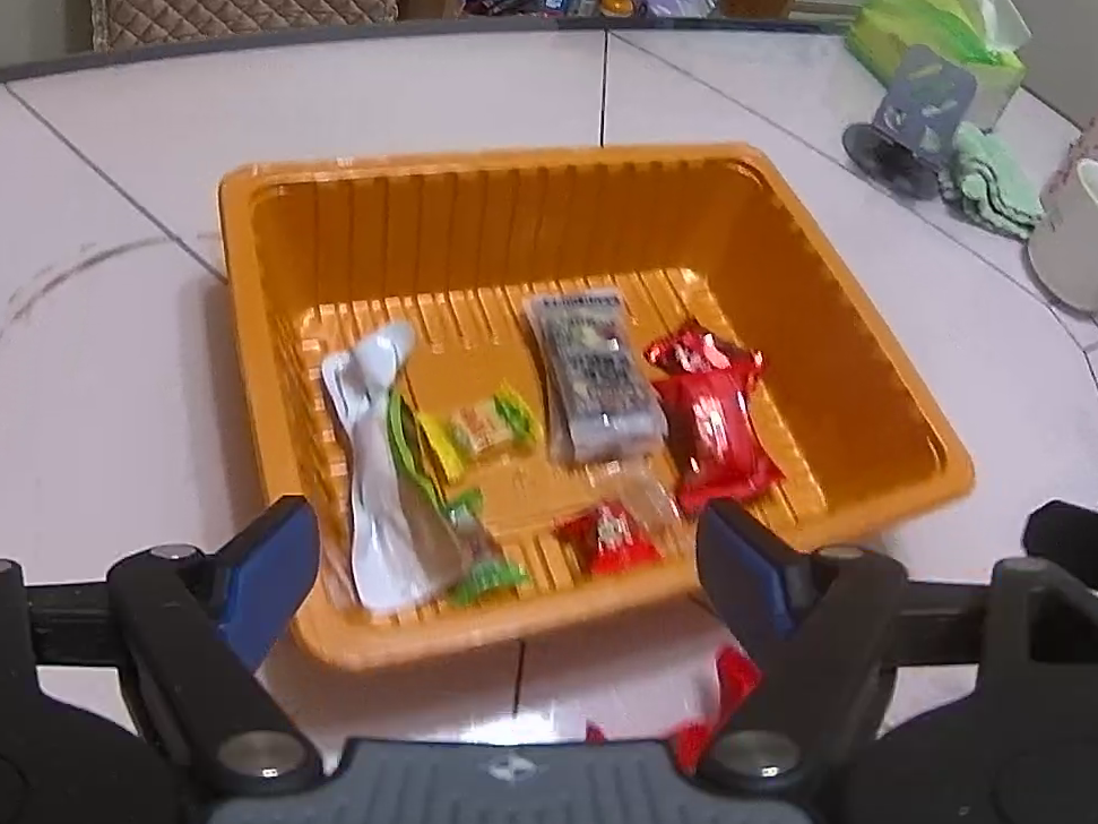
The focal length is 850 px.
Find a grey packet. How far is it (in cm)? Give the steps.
Location: (595, 384)
Edge pixels: (543, 384), (641, 365)
Size in the image = sqrt((641 - 543)**2 + (384 - 365)**2) = 100 px
Actual size ~ 4.4 cm
Depth = focal length * actual size / size in the image = 850 * 4.4 / 100 = 37.4 cm
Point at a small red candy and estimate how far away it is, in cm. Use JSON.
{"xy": [606, 537], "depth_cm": 31.1}
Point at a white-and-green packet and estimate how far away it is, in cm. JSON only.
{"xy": [380, 474], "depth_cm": 30.9}
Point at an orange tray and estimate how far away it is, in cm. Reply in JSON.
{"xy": [487, 169], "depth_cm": 37.6}
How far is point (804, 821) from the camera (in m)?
0.05
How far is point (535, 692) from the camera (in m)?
0.29
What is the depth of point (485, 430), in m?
0.34
